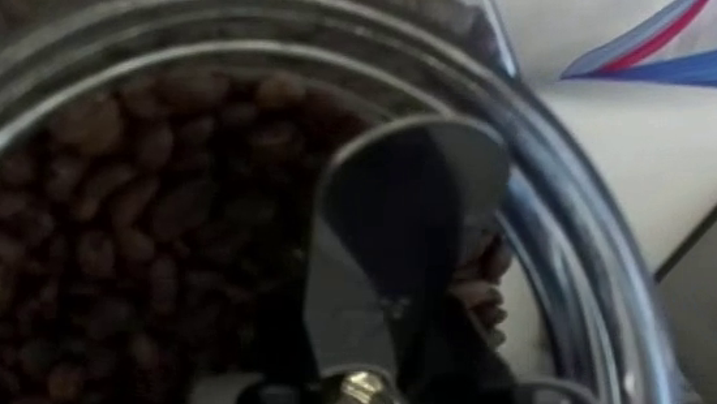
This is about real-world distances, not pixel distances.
The direct distance between the spot at pixel 639,151 and the spot at pixel 709,361 works out to 4.3 inches.
The camera is separated from the spot at pixel 655,68 by 11.5 inches.
In this image, the depth of the spot at pixel 696,127 is roughly 14.4 inches.
In this image, the depth of the spot at pixel 670,110 is roughly 13.9 inches.
Looking through the camera, the spot at pixel 639,151 is about 14.2 inches away.
Measured from the camera, the farther of the spot at pixel 630,51 and the spot at pixel 709,361 is the spot at pixel 709,361.
The distance from the camera to the spot at pixel 610,127 is 13.7 inches.
The spot at pixel 610,127 lies at a distance from the spot at pixel 655,68 of about 2.3 inches.
